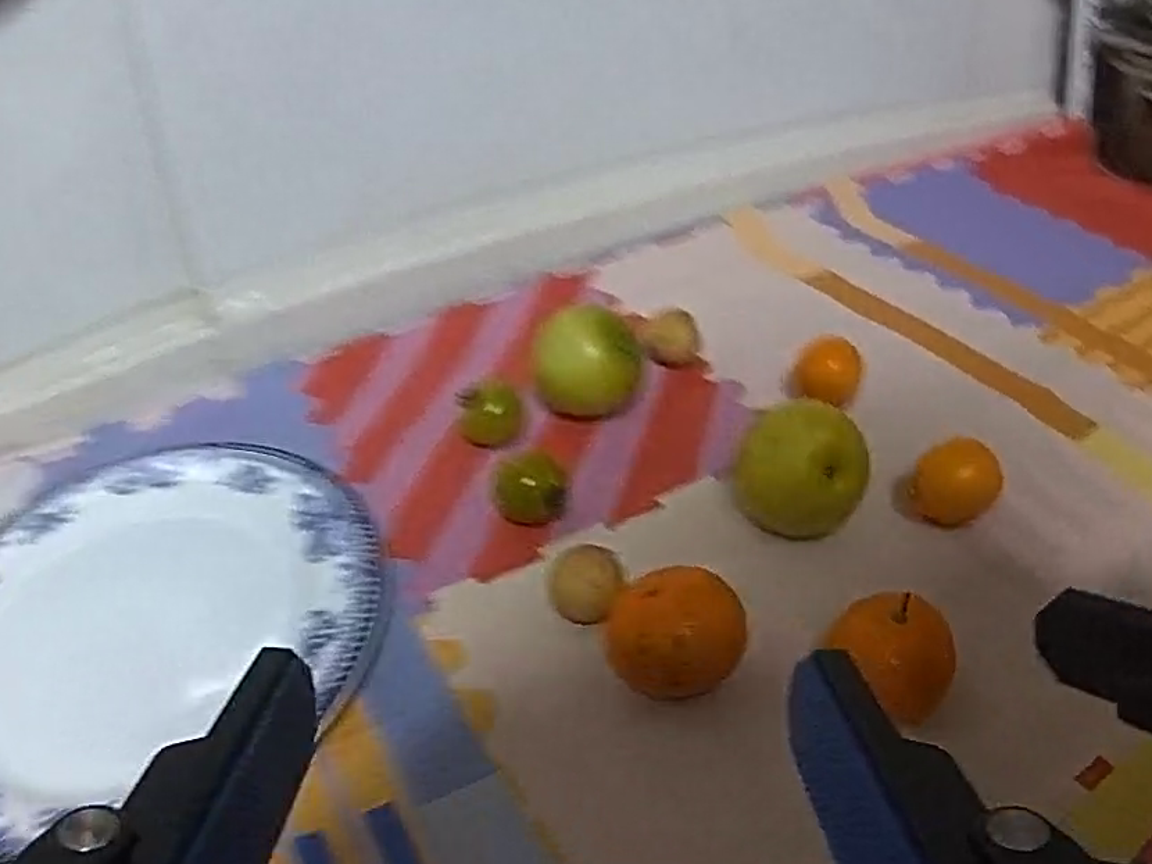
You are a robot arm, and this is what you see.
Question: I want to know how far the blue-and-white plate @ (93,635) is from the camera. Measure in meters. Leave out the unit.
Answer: 0.295

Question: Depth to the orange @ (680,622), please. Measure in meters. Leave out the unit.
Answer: 0.240

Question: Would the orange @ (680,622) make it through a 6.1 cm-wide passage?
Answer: Yes.

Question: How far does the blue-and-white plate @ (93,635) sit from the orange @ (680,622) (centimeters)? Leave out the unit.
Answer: 22.5

